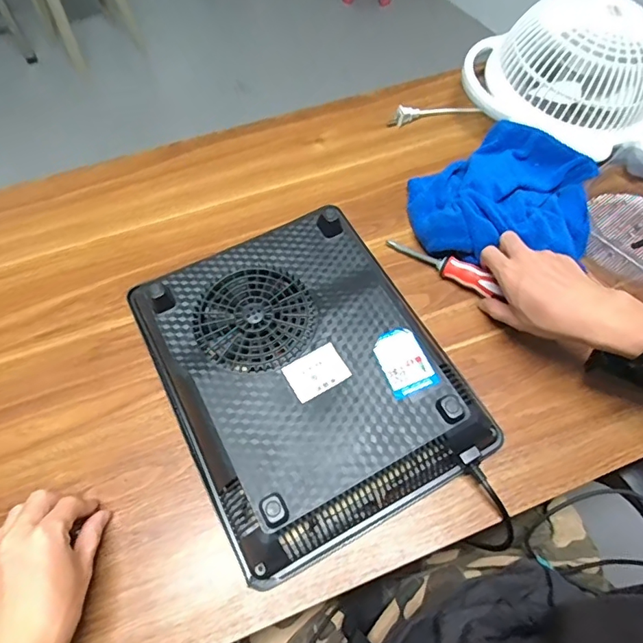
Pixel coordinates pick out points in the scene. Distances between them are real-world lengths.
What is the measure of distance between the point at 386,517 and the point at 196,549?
0.18 m

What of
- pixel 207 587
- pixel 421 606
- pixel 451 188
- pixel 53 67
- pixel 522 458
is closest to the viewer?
pixel 207 587

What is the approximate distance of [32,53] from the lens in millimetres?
2009

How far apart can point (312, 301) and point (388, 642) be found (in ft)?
1.27

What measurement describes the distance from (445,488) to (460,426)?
2.74 inches

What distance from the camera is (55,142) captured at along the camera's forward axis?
2.19 metres

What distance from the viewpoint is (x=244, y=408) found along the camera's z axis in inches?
17.76

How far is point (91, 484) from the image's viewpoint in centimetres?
47.2

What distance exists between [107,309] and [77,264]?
0.277ft

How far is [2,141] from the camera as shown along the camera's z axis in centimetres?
215.8

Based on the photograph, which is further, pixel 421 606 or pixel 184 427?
pixel 421 606

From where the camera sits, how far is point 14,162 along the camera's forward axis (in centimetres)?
220.7

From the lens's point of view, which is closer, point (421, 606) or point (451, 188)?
point (421, 606)

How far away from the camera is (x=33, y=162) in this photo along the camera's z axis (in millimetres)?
2226

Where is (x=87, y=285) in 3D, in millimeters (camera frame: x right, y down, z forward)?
(-278, -43, 578)

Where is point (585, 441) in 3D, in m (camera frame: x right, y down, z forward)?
(0.266, 0.120, 0.490)

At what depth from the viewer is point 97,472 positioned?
18.80 inches

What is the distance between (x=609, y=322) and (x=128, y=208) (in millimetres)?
564

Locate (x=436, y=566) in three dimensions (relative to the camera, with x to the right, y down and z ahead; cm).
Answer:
(14.0, 29.8, 59.2)

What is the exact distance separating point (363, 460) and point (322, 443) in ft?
0.13

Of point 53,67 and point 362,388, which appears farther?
point 53,67

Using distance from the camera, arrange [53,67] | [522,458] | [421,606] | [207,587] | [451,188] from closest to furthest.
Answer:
[207,587], [522,458], [421,606], [451,188], [53,67]

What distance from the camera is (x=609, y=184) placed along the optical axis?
0.67 metres
